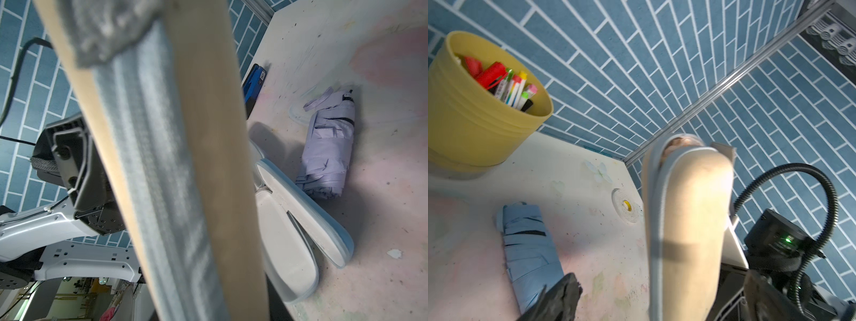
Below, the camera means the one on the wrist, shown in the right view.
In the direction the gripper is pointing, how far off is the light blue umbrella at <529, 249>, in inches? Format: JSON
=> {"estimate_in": 4.8}
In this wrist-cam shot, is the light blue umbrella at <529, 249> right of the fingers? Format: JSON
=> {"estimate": false}
